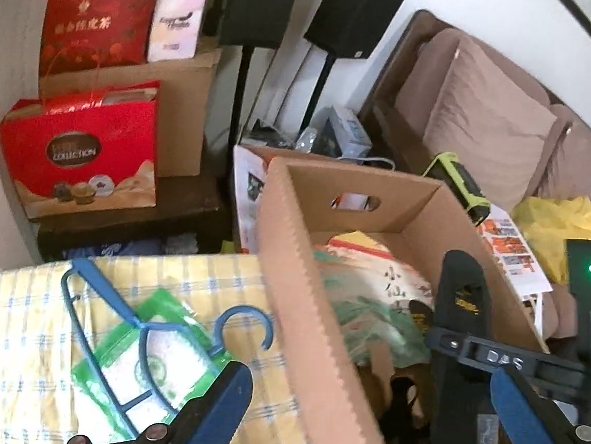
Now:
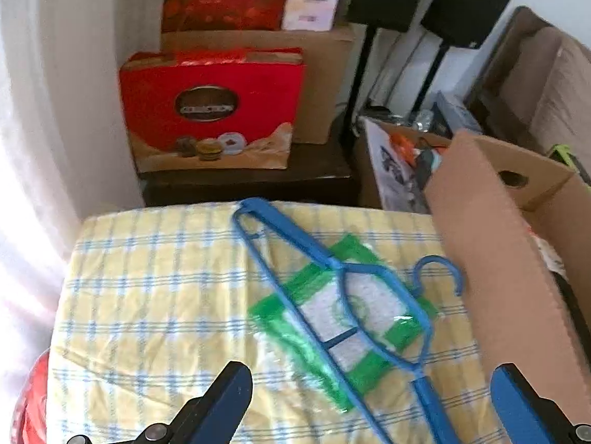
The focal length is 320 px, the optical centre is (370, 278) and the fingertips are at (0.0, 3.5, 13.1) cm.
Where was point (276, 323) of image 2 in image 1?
[90, 385]
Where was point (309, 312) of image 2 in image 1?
[114, 374]
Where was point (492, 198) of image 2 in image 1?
[286, 239]
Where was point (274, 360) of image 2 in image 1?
[92, 418]
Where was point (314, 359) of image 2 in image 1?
[118, 421]
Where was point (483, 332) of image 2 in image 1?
[299, 386]
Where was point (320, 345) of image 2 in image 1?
[119, 408]
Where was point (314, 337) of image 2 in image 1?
[114, 400]
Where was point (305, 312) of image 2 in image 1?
[109, 375]
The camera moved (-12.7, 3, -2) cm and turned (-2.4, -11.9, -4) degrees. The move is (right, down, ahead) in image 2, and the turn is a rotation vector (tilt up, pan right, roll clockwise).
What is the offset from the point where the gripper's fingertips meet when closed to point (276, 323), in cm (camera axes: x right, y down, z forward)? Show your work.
Match in image 1: (90, 385)
Lens distortion: too large to triangulate
Estimated depth: about 25.6 cm
Right of the camera: about -7.8 cm
Down from the camera: about 3.8 cm
Offset = (right, down, depth) - fingertips = (-7.8, 3.8, 25.6) - (0.0, 3.5, 13.1) = (-7.8, 0.3, 12.5) cm
Would the fingertips close on that exact spot? no
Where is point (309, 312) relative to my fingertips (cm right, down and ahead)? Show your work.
Match in image 1: (114, 374)
Lens distortion: too large to triangulate
Estimated depth: about 26.7 cm
Right of the camera = (x - centre x) * depth / focal length = (309 - 370) * 26.7 / 320 = -5.1 cm
Down from the camera = (y - centre y) * depth / focal length = (312 - 278) * 26.7 / 320 = 2.8 cm
Offset = (right, down, depth) - fingertips = (-5.1, 2.8, 26.7) - (0.0, 3.5, 13.1) = (-5.1, -0.7, 13.6) cm
Would the fingertips close on that exact spot? no
